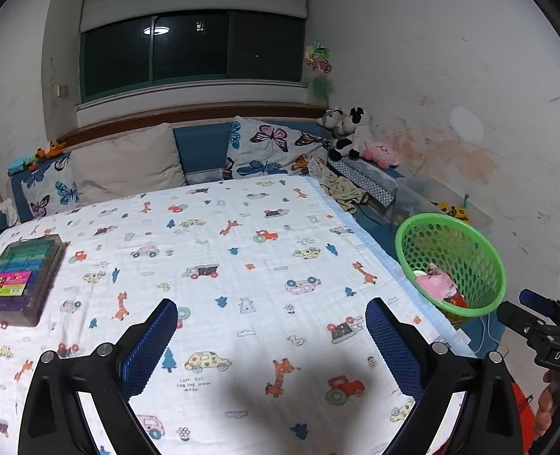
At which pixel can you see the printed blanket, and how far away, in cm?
[233, 280], 32.7 cm

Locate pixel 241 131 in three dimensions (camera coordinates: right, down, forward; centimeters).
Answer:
(-20.4, -52.2, 118.1)

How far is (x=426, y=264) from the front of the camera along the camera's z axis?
1.713ft

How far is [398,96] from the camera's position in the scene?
1.062m

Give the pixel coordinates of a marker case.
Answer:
(20, 280)

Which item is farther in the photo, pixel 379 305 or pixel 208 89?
pixel 208 89

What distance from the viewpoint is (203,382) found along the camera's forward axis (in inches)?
7.78

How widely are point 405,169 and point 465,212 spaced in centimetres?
47.7

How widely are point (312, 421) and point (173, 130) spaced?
135.9 cm

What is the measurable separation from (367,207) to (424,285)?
0.931 m

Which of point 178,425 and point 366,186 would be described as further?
point 366,186

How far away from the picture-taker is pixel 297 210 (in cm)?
50.8

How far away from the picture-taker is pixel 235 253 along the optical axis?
1.230 ft

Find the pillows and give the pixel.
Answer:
(126, 162)

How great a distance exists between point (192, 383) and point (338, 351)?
170mm

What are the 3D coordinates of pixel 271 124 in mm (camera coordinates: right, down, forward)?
(-47, -622, 1317)

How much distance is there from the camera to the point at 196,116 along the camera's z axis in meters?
1.339

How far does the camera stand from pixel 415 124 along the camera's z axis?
40.16 inches

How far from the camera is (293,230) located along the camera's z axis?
1.455 feet

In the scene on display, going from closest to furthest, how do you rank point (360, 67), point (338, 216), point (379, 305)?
point (379, 305), point (338, 216), point (360, 67)
